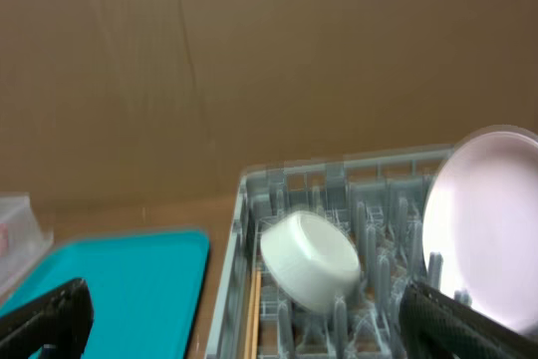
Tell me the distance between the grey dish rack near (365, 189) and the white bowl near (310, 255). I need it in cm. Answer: 24.2 centimetres or so.
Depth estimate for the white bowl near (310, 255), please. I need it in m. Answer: It's 0.318 metres away.
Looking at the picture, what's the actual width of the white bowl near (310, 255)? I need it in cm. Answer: I'd put it at 10.0 centimetres.
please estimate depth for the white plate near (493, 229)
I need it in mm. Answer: Close to 319 millimetres.
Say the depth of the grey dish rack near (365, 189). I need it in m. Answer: It's 0.516 metres away.
